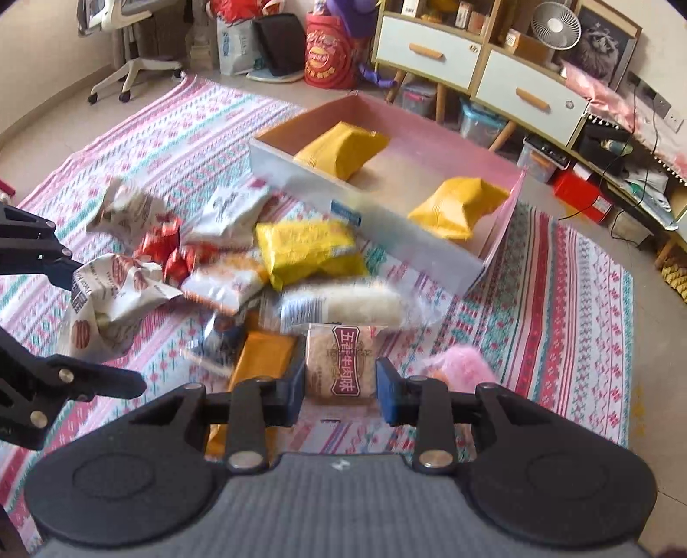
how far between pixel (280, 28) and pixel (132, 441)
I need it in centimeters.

160.2 cm

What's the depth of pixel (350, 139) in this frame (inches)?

12.0 in

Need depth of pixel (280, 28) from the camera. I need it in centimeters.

111.5 cm

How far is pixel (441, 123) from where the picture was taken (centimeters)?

110.6 cm

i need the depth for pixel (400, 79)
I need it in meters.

1.045 m

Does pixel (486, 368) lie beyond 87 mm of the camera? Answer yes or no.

Yes

